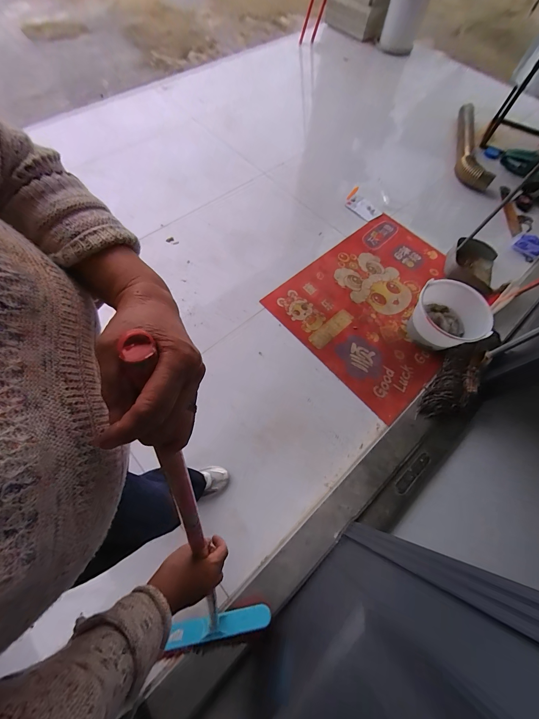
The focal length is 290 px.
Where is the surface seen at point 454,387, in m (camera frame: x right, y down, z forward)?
(0.737, 0.105, 1.166)

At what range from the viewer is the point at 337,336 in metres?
1.364

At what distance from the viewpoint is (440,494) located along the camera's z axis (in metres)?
1.318

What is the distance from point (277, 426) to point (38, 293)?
1.098 meters

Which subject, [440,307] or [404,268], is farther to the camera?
[404,268]

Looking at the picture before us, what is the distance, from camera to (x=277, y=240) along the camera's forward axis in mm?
1598

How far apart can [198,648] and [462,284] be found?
1.594 m

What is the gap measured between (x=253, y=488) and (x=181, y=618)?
16.21 inches

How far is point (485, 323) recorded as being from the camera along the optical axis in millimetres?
1271

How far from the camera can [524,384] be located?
3.455ft

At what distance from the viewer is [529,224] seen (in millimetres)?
1751

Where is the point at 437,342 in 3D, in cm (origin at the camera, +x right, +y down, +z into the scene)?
(73.9, -7.9, 128.2)

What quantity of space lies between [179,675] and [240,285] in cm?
155.4

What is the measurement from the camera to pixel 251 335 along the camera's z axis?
1331 mm

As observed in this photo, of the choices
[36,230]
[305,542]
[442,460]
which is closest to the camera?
[36,230]

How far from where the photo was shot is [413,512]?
1.370 m

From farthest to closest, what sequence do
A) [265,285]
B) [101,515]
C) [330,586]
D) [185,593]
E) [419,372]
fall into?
[265,285] > [419,372] > [330,586] > [185,593] > [101,515]

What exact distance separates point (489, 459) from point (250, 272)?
134.1cm

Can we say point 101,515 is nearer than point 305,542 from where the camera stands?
Yes

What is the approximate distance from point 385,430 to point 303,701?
0.803 m

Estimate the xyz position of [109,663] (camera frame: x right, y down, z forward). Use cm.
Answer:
(-15.1, 28.5, 27.3)

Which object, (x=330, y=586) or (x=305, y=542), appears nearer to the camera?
(x=330, y=586)

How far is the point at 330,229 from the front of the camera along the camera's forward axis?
5.464ft
